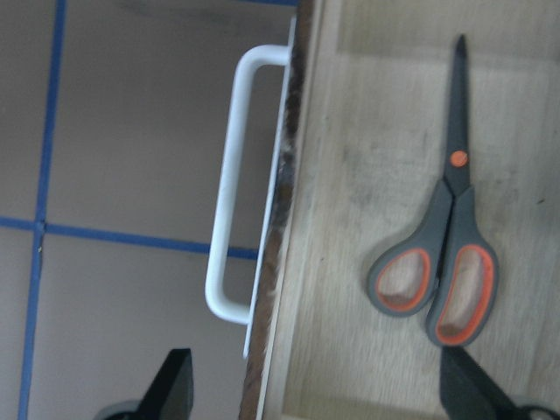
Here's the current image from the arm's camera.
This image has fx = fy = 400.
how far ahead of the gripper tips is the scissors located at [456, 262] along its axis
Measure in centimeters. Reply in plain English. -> The approach depth from the fingertips to the scissors located at [456, 262] is about 9.6 cm.
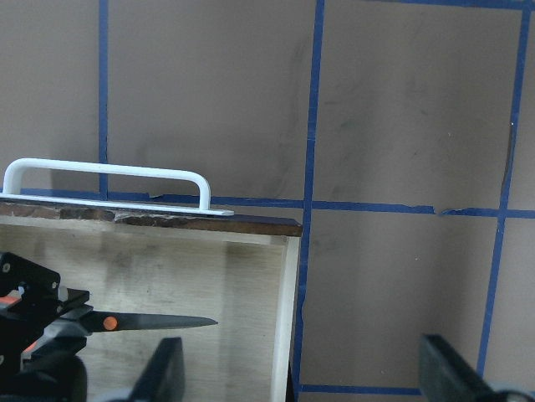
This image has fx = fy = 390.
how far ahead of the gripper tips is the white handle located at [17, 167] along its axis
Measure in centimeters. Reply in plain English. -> The approach depth from the fingertips to the white handle located at [17, 167] is about 16.1 cm.
